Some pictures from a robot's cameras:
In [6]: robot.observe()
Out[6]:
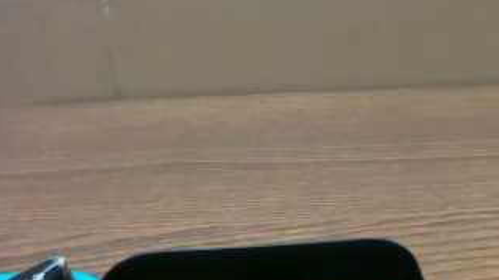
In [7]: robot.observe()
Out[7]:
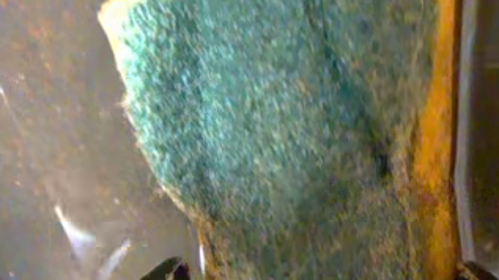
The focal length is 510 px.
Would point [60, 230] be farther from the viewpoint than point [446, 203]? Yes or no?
yes
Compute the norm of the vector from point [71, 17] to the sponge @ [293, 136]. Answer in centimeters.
5.0 cm
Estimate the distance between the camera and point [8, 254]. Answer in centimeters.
12.4 cm
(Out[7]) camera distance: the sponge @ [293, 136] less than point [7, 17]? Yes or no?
yes
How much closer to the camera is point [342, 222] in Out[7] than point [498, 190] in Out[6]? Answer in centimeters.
34.4 cm
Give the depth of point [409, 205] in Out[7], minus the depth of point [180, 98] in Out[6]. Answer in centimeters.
-57.0 cm
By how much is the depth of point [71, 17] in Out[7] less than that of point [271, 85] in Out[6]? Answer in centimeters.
54.3 cm
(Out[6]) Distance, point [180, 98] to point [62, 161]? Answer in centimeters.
16.9 cm
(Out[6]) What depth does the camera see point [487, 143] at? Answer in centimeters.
49.6 cm
